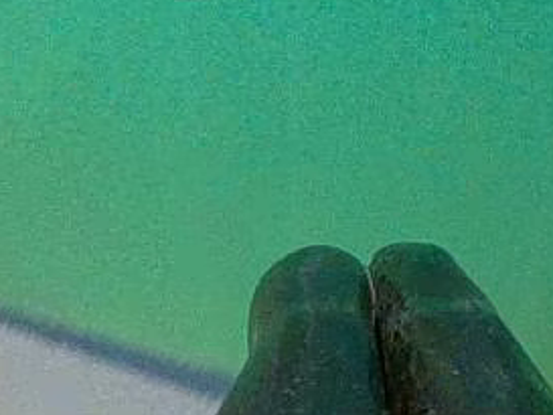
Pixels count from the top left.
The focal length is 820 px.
Depth reading at the surface at <154, 300>? A rough figure will do.
320 millimetres
Depth reading at the surface at <31, 150>? A rough figure will do.
306 millimetres
Depth reading at the surface at <462, 11>? A rough figure will do.
215 millimetres
Depth reading at the surface at <41, 288>? A rough figure will do.
346 millimetres
Depth reading at the surface at <27, 302>? A rough figure will do.
356 millimetres
Depth reading at the surface at <284, 203>? A rough figure will do.
267 millimetres
